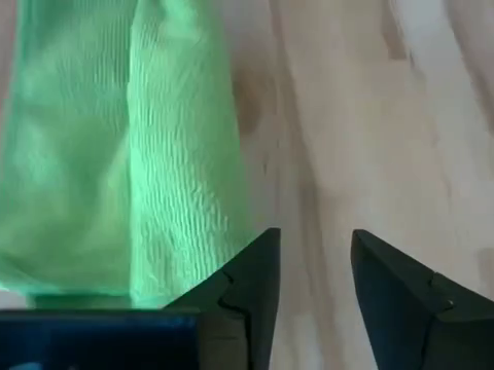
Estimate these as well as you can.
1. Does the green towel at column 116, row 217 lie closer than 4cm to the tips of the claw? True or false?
False
